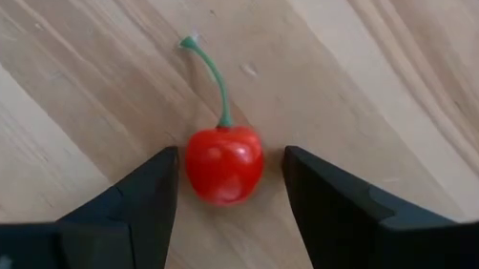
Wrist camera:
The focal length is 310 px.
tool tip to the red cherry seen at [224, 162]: 1.6 cm
